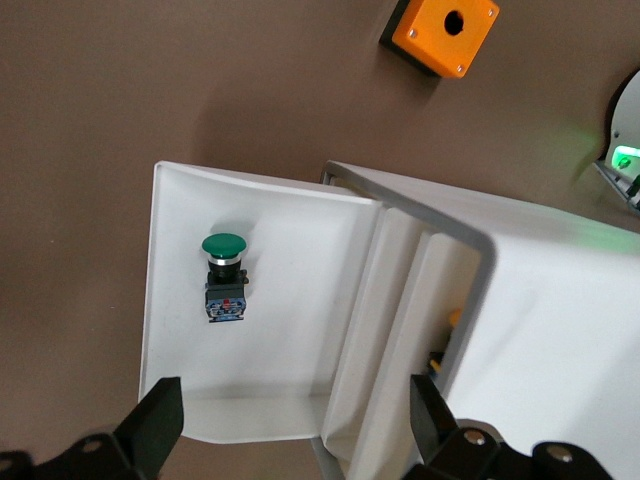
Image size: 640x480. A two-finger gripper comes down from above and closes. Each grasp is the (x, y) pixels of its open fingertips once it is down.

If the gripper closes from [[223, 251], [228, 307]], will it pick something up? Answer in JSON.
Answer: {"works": false, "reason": "too_narrow"}

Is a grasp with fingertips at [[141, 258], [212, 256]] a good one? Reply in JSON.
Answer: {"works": false, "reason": "finger_hits_object"}

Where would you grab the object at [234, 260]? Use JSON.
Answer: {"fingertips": [[192, 277], [257, 272]]}

